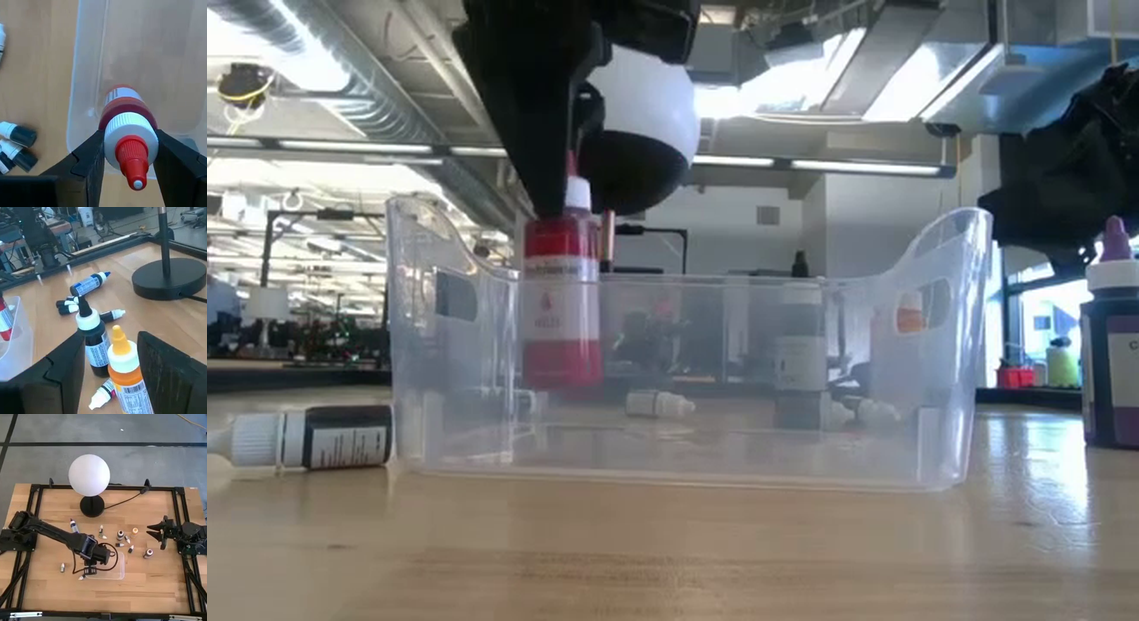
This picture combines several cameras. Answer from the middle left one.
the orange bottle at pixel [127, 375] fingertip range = 75 millimetres.
